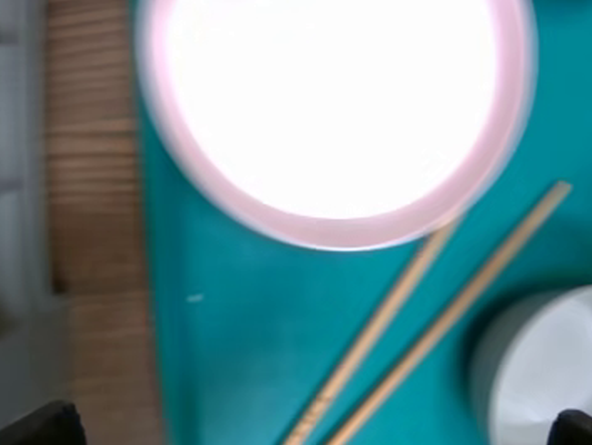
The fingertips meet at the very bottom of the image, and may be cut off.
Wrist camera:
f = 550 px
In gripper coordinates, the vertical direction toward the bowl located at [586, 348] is down.
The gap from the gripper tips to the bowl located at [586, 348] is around 27 centimeters.
